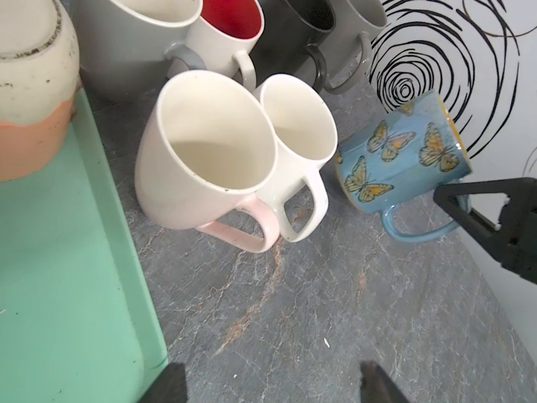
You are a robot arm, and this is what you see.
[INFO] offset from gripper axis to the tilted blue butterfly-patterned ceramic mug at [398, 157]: right by 11.7 centimeters and down by 3.1 centimeters
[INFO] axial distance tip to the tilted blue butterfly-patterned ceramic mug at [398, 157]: 22.7 centimeters
